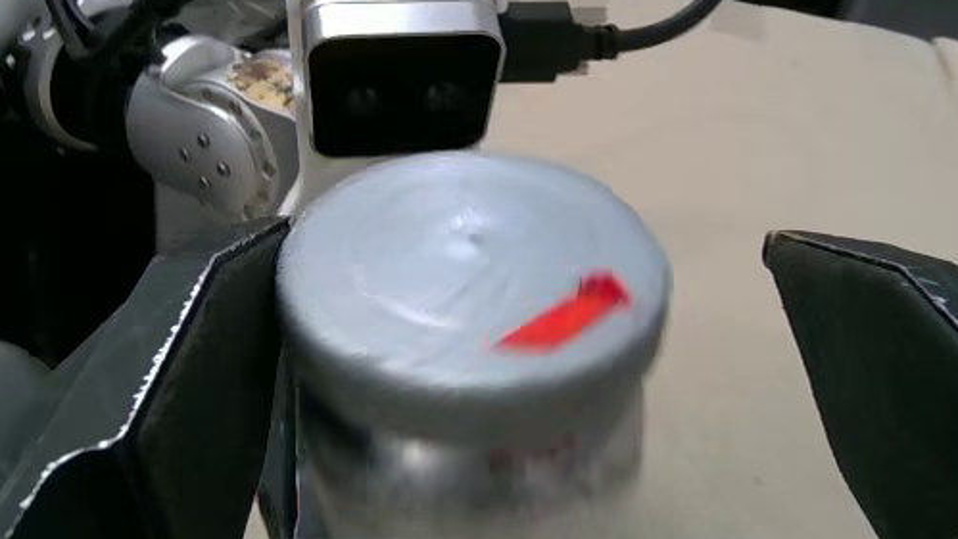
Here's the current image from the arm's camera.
**Quick check: is the grey lid less than 90 mm wide?**
Yes

**Imagine sliding the grey lid near 432,254 to where the jar near 475,298 is: how far left/right, up/down and forward/back does it go, by the camera's axes?**
Right 5 mm, down 4 mm, back 6 mm

